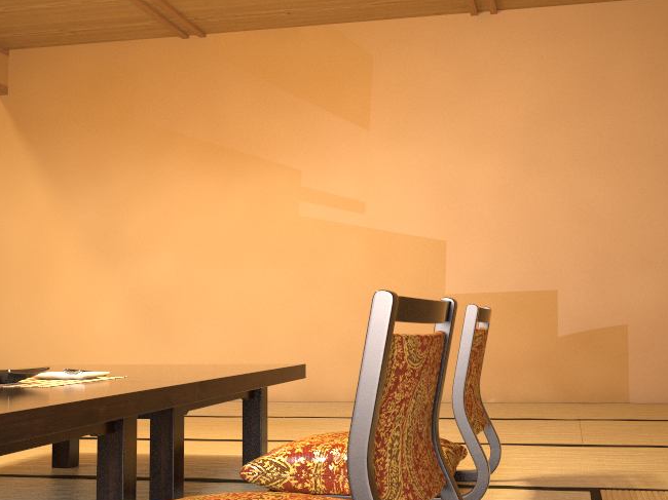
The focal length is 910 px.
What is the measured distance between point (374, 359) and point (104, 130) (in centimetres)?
544

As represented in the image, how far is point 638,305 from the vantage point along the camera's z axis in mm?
5466

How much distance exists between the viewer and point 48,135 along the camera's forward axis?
654 cm

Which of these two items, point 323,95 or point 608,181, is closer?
point 608,181

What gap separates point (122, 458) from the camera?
2.15 m

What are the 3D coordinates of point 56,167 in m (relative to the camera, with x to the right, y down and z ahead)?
(-1.96, -0.58, 6.51)

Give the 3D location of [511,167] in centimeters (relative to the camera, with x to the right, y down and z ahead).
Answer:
(112, -52, 572)

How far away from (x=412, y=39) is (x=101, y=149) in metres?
2.30

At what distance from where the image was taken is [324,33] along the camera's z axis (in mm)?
6095

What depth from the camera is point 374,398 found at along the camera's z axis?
135cm

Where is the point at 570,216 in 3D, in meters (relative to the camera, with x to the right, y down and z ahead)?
(1.47, -0.21, 5.60)

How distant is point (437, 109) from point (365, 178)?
645mm

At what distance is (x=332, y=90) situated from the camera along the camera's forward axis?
19.8ft

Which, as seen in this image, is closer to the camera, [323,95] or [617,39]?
[617,39]

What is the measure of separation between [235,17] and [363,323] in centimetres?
216

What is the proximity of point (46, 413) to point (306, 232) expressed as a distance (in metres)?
4.40

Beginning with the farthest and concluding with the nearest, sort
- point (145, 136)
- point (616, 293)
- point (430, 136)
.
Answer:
1. point (145, 136)
2. point (430, 136)
3. point (616, 293)

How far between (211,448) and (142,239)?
9.26 feet

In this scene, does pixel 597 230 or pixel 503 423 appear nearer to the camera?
pixel 503 423

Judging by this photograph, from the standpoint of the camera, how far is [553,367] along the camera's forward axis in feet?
18.3

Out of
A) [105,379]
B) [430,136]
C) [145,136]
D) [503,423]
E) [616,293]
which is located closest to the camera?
[105,379]

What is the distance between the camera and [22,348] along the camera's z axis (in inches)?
254

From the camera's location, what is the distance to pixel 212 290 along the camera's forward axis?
6.15m
